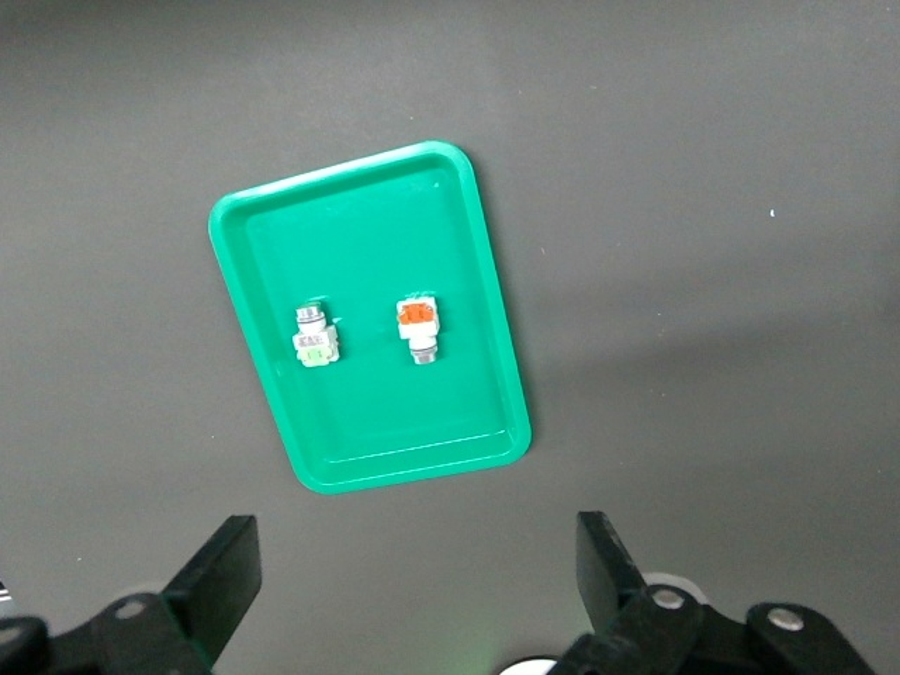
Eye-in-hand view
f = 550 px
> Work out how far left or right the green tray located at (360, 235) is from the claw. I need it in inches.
3.3 inches left or so.
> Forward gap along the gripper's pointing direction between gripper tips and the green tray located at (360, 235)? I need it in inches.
15.4 inches or so.
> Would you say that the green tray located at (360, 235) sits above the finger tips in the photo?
Yes.
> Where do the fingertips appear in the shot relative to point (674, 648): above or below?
In the shot, the fingertips are above point (674, 648).
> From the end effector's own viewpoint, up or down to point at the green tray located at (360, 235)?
It's up.
